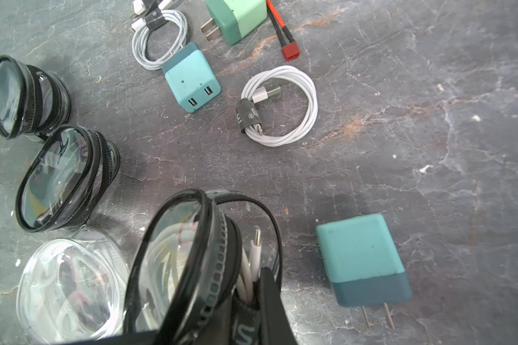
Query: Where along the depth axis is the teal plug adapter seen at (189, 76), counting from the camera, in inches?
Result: 7.2
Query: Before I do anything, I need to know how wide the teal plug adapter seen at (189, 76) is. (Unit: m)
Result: 0.041
